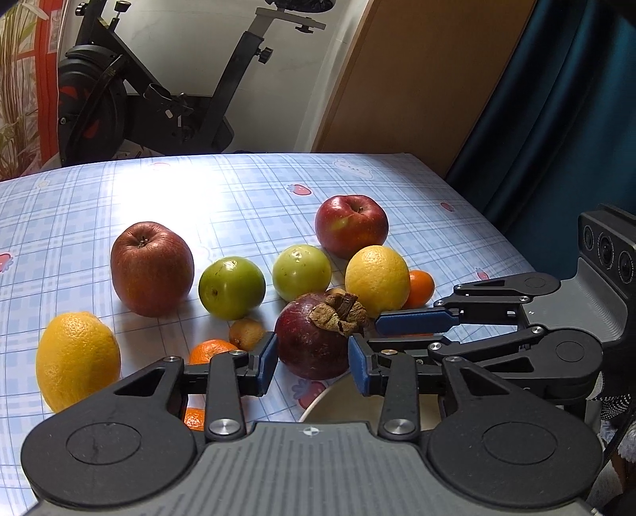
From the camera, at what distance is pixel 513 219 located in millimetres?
557

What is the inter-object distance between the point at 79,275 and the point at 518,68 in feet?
2.652

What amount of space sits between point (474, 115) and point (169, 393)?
73.1 centimetres

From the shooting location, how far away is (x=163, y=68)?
900mm

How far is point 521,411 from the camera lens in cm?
5.4

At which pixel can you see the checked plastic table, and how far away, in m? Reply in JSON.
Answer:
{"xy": [239, 187], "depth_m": 0.337}

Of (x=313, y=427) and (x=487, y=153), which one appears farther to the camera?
(x=487, y=153)

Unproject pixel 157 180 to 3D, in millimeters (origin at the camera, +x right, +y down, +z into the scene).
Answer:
(-183, -107, 302)

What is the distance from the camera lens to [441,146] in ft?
1.971

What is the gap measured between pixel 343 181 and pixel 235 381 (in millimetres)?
381

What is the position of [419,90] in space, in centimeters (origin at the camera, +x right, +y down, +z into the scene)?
(21.2, -37.1, 50.1)

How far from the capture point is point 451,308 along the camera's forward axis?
0.515 feet

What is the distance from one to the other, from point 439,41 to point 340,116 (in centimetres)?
27.1

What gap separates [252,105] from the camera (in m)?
1.082

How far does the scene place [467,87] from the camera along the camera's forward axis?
0.489m

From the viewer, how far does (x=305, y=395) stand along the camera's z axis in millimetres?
196

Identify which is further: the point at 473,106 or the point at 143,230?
the point at 473,106

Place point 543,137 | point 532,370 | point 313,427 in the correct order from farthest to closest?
point 543,137 > point 532,370 > point 313,427
